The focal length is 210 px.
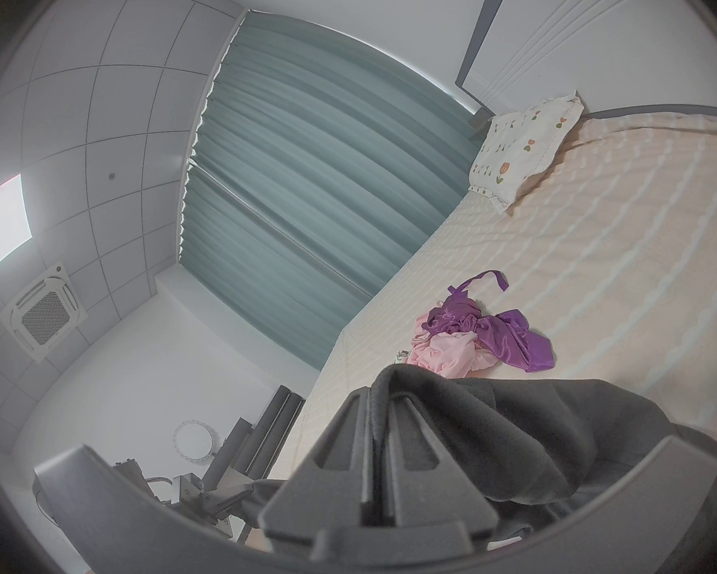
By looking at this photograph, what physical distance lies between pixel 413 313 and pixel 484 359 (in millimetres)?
479

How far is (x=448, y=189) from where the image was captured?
1400 mm

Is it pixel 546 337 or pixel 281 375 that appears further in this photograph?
pixel 281 375

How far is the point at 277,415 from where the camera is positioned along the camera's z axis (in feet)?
7.61

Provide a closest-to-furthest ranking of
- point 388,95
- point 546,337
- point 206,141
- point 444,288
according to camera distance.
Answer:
point 546,337 < point 444,288 < point 388,95 < point 206,141

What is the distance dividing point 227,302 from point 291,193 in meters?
1.99

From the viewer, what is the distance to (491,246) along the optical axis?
0.55m

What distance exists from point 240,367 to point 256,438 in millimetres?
1023

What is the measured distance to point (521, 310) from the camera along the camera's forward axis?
0.33 m

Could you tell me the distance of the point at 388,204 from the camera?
5.165ft

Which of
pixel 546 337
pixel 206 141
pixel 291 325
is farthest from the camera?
pixel 291 325

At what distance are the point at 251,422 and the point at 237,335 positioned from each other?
1.17 meters

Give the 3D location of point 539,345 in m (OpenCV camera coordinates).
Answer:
(0.267, 0.089, 0.247)

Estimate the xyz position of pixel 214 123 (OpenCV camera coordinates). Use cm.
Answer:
(-146.3, -159.6, 152.5)

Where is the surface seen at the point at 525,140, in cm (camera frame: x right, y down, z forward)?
(51.8, -45.5, 45.7)

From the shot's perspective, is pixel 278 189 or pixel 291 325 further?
pixel 291 325

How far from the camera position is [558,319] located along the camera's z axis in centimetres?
24.8

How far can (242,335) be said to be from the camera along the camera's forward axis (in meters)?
2.72

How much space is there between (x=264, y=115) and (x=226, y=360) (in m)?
2.98

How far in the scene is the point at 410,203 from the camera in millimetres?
1526

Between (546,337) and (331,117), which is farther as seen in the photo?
(331,117)

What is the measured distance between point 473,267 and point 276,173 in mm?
1792

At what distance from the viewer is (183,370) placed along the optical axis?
224.1 cm
